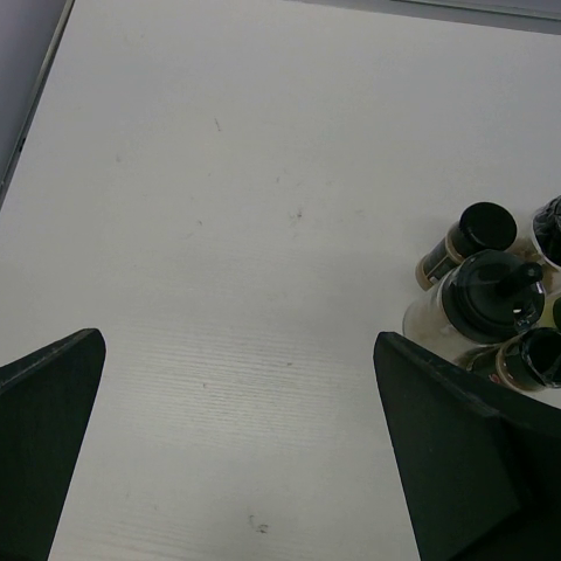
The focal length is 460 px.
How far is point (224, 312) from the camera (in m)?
0.41
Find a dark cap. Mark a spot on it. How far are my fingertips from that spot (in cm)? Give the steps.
Where the fingertips would meet: at (238, 340), depth: about 14.9 cm
Dark cap: at (487, 227), depth: about 32.6 cm
Forward = object depth - fingertip depth = 32.6 - 14.9 = 17.7 cm
Right of the fingertips: about 17.3 cm
Down from the fingertips: about -6.1 cm
Distance = sqrt(forward^2 + right^2 + down^2) = sqrt(17.7^2 + 17.3^2 + (-6.1)^2) = 25.5 cm
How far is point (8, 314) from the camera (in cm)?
40.4
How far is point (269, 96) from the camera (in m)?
0.49
